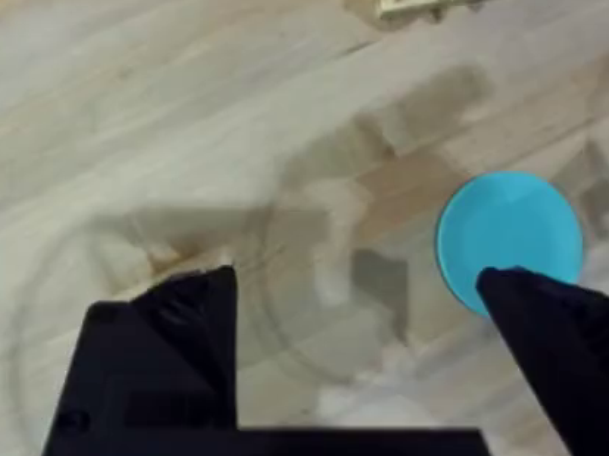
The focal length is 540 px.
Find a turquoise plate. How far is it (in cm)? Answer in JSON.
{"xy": [509, 239], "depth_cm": 41.1}
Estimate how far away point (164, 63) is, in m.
0.401
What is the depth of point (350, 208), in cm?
40.6
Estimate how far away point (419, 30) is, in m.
0.418
